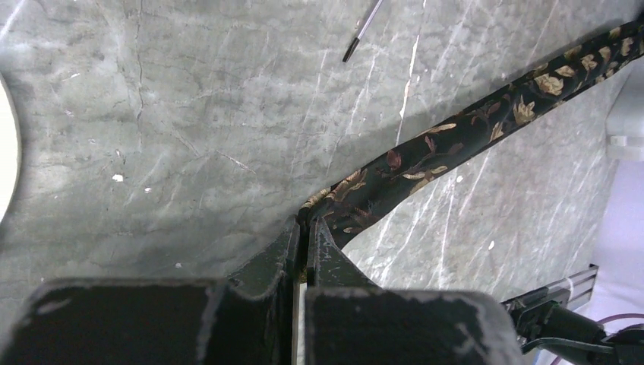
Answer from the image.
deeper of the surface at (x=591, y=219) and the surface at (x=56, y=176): the surface at (x=591, y=219)
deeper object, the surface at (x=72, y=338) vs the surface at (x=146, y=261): the surface at (x=146, y=261)
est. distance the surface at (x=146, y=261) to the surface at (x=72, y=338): 0.114 metres
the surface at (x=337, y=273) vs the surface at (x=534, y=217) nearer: the surface at (x=337, y=273)
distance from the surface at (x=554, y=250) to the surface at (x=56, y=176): 0.545 metres
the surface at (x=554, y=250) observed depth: 0.452 metres
